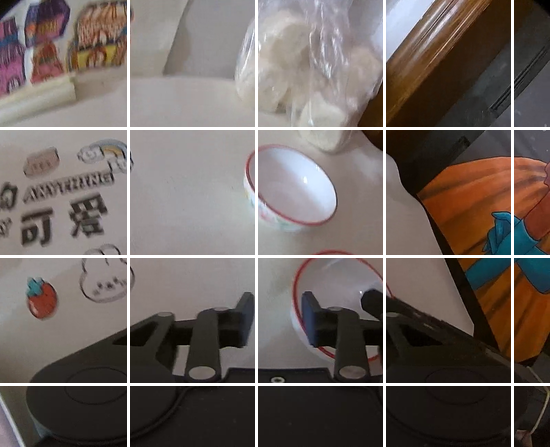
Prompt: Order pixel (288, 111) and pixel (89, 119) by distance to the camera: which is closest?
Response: Pixel (89, 119)

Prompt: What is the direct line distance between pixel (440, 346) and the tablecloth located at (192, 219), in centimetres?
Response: About 18.6 cm

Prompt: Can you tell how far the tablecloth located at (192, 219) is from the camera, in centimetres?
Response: About 19.8 cm

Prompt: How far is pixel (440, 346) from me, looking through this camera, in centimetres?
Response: About 6.4 cm

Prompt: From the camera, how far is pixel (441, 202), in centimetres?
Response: About 56.2 cm

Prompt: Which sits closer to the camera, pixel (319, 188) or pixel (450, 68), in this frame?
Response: Pixel (319, 188)

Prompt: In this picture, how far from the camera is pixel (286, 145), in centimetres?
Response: About 30.5 cm

